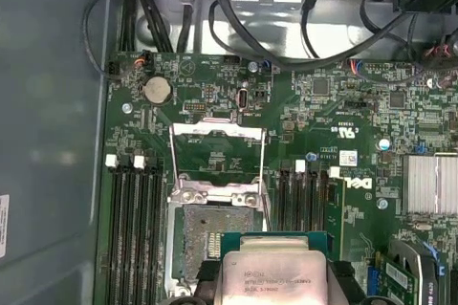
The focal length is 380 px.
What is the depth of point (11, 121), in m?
0.18
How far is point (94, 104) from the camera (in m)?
0.27
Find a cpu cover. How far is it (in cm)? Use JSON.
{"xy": [218, 151], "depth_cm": 28.6}
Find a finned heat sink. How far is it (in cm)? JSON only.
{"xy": [437, 185], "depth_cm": 27.2}
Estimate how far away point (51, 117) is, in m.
0.22
